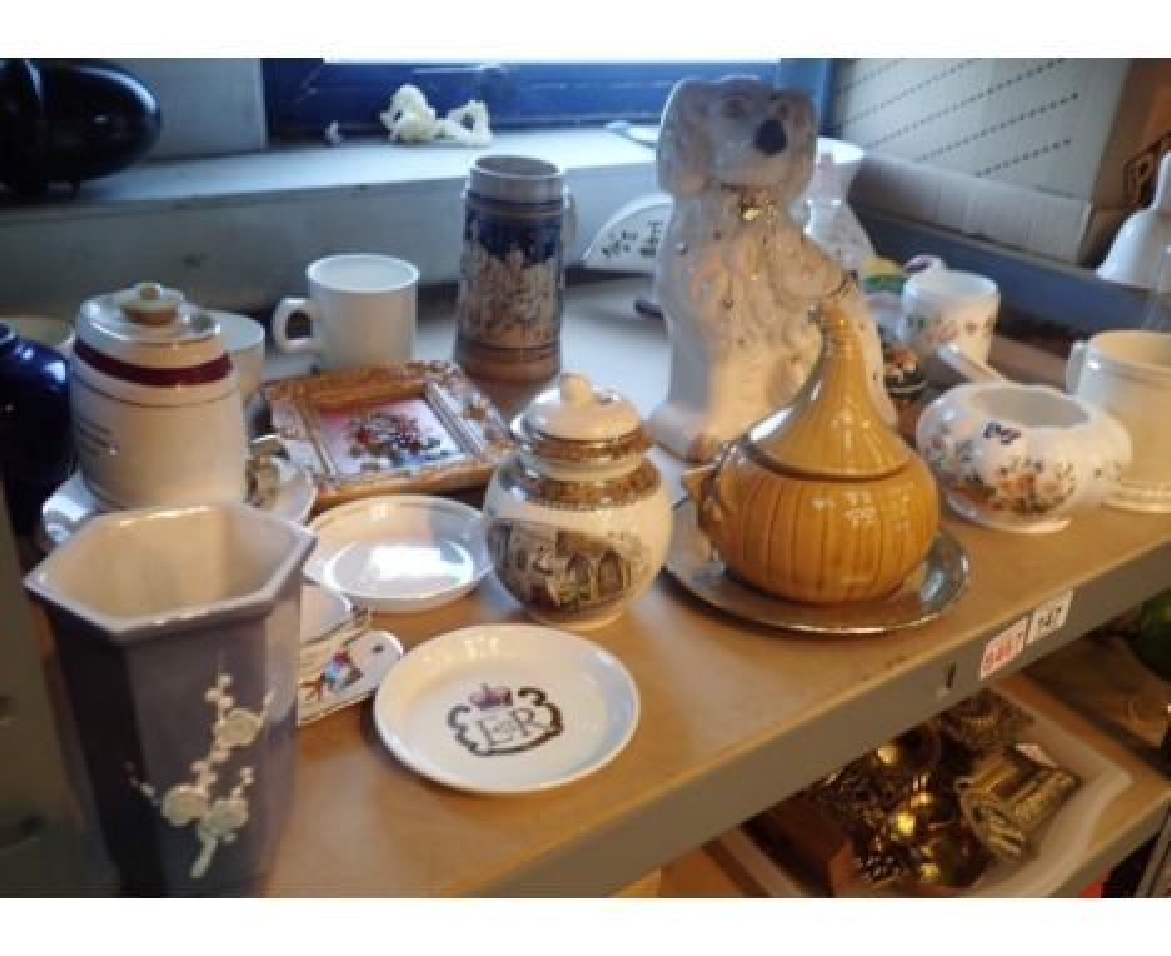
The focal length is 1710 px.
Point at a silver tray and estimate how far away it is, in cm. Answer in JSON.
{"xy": [816, 616], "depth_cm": 90.1}
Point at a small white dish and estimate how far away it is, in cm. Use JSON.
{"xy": [88, 506], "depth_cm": 88.8}
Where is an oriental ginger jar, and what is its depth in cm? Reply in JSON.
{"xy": [579, 506], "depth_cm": 85.8}
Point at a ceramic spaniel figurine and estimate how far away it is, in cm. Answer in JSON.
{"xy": [741, 264], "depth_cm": 100.0}
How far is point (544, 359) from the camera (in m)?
1.165
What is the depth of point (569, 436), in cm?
85.4
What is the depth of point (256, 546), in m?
0.729
